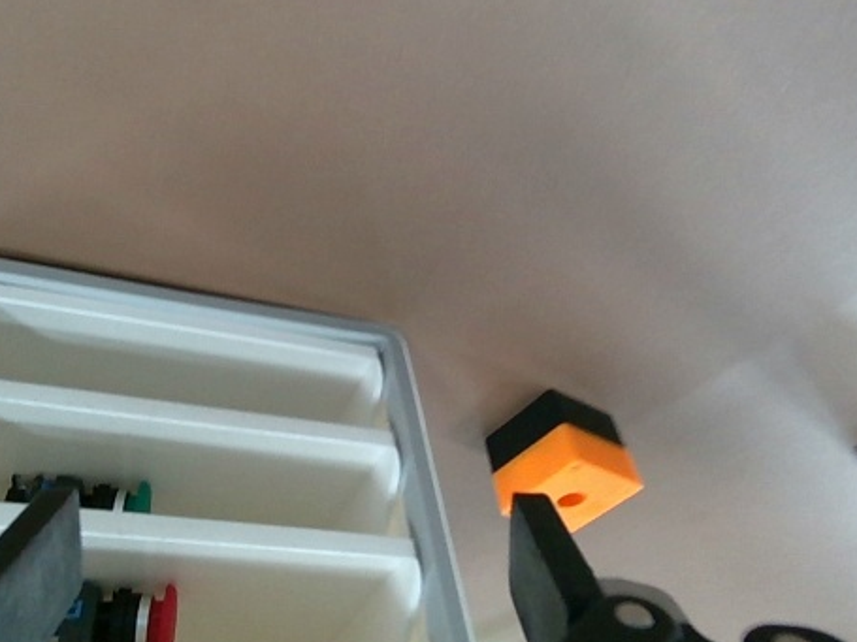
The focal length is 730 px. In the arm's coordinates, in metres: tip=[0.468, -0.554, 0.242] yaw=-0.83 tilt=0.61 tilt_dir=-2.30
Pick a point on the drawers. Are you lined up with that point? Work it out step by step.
Drawers: pixel (164, 445)
Where the gripper would land if lowered straight down: (279, 57)
Error right in the image ≈ -0.078 m
Error up in the image ≈ -0.185 m
Image right, in the arm's axes = (cos(yaw), sin(yaw)) = (cos(-0.83), sin(-0.83)) = (0.675, -0.738)
Image up, in the arm's axes = (-sin(yaw), cos(yaw)) = (0.738, 0.675)
Move = error right × image right + error up × image up = -0.078 × (0.675, -0.738) + (-0.185) × (0.738, 0.675) = (-0.189, -0.067) m
Target = tip + move = (0.468, -0.554) + (-0.189, -0.067) = (0.279, -0.621) m
Length of the move = √((-0.189)² + (-0.067)²) = 0.201 m
Lined up (within 0.02 m)? 0.201 ≥ 0.02, so no
